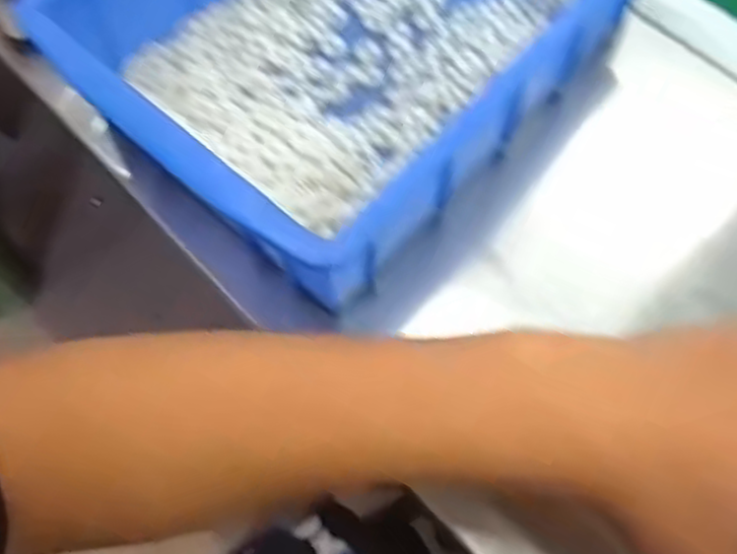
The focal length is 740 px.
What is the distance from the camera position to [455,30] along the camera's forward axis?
0.424 metres

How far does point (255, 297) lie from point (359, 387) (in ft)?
0.392

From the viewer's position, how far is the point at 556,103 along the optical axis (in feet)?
1.399

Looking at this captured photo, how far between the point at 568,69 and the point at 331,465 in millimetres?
255

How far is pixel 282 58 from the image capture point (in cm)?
41.8

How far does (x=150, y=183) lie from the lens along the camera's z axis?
38.0 cm

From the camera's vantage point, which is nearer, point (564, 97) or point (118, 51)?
point (118, 51)

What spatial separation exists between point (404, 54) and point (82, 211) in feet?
3.232

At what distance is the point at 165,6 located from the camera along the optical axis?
1.307ft

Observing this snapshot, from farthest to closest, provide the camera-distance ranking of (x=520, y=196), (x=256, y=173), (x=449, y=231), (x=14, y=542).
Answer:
1. (x=520, y=196)
2. (x=449, y=231)
3. (x=256, y=173)
4. (x=14, y=542)

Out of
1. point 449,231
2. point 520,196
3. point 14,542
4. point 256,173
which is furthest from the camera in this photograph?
point 520,196

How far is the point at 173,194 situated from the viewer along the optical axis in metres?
0.383

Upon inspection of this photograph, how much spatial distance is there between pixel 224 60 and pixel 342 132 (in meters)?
0.081

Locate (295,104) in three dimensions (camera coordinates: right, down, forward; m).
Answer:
(-0.041, -0.096, 0.404)

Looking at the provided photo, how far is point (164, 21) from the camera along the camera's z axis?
0.405m

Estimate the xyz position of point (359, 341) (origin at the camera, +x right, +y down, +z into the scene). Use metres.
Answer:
(-0.004, 0.024, 0.289)

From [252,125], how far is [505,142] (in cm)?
13.8

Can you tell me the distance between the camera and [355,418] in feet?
0.931

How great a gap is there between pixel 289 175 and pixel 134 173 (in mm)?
80

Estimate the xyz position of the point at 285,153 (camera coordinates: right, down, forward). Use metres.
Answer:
(-0.043, -0.065, 0.381)

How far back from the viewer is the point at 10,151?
1316 millimetres

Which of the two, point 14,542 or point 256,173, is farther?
point 256,173

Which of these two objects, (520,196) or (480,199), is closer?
(480,199)
